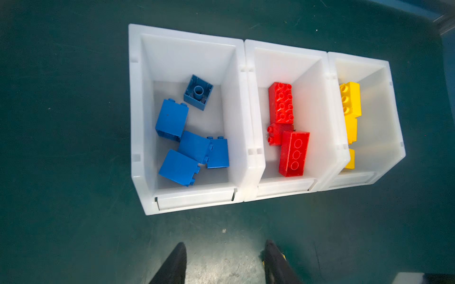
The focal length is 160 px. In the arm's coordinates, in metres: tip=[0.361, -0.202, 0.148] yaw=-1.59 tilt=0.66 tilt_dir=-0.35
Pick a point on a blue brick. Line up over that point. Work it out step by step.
Blue brick: pixel (196, 95)
Spot straight below the gripper: (199, 205)
Error right in the image ≈ -0.010 m
Error up in the image ≈ 0.141 m
Image right, in the arm's axes = (cos(yaw), sin(yaw)) = (cos(-1.59), sin(-1.59)) = (-0.019, -1.000)
Image up, in the arm's axes = (-sin(yaw), cos(yaw)) = (1.000, -0.019)
Move = error right · image right + error up · image up = -0.010 · (-0.019, -1.000) + 0.141 · (1.000, -0.019) = (0.141, 0.007) m
New position = tip + move = (0.361, -0.202) + (0.141, 0.007) = (0.502, -0.195) m
Length of the move = √(0.141² + 0.007²) = 0.141 m
Lined up already (within 0.02 m)? 0.141 ≥ 0.02, so no
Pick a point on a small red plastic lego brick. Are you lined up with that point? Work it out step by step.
Small red plastic lego brick: pixel (294, 146)
Spot straight below the gripper: (199, 205)
Error right in the image ≈ 0.131 m
Error up in the image ≈ 0.078 m
Image right, in the arm's axes = (cos(yaw), sin(yaw)) = (cos(-1.59), sin(-1.59)) = (-0.019, -1.000)
Image up, in the arm's axes = (-sin(yaw), cos(yaw)) = (1.000, -0.019)
Move = error right · image right + error up · image up = 0.131 · (-0.019, -1.000) + 0.078 · (1.000, -0.019) = (0.076, -0.132) m
New position = tip + move = (0.361, -0.202) + (0.076, -0.132) = (0.437, -0.334) m
Length of the move = √(0.076² + (-0.132)²) = 0.152 m
Lined up (within 0.02 m)? 0.152 ≥ 0.02, so no
